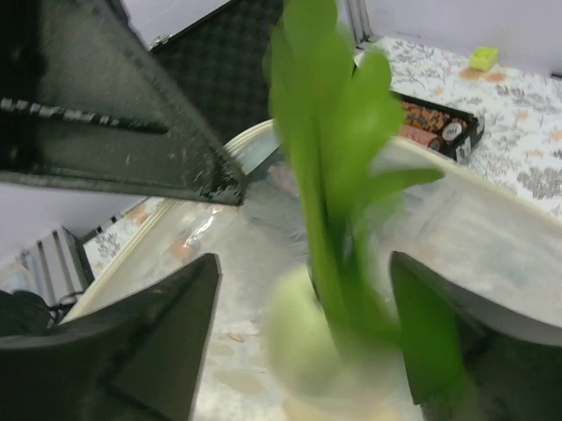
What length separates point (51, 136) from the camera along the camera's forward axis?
0.418ft

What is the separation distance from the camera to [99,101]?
0.13 m

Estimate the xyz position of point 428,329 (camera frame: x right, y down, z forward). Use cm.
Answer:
(4.0, 3.3, 10.1)

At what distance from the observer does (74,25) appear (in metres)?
0.12

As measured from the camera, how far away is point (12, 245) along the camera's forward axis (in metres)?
0.68

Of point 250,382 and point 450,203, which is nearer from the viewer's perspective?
point 250,382

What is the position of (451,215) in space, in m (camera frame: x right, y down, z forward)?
(0.204, 0.006, 0.441)

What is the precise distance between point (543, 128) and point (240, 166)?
508 mm

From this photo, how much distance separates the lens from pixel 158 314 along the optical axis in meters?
0.09

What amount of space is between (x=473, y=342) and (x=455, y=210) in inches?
16.07

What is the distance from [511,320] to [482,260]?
14.10 inches

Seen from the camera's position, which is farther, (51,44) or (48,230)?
(48,230)

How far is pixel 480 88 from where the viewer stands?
0.57 metres

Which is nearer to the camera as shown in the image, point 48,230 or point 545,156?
point 545,156

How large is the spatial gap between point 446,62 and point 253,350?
57.1cm

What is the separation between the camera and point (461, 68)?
0.62m

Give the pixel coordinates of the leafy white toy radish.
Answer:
(307,340)

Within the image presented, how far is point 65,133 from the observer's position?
0.13 meters
